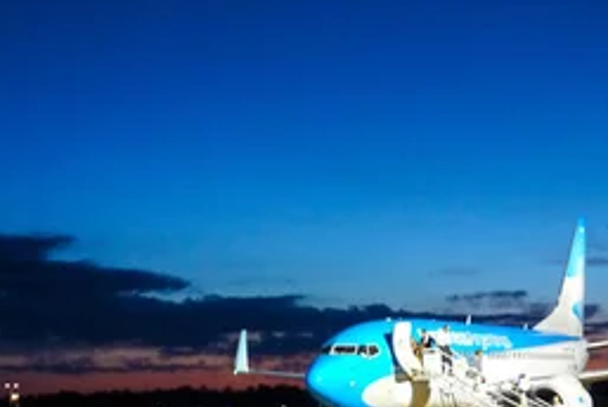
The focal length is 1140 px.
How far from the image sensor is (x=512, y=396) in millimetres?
35621

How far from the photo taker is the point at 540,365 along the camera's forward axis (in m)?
35.3

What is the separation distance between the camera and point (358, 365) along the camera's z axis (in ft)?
94.3

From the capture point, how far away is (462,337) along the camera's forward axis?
31.4 m

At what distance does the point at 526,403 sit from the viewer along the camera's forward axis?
3043 centimetres

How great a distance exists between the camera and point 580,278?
4496 centimetres

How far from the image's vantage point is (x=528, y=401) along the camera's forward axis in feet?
105

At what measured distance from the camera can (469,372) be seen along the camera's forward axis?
3050cm

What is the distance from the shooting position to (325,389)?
2854 cm
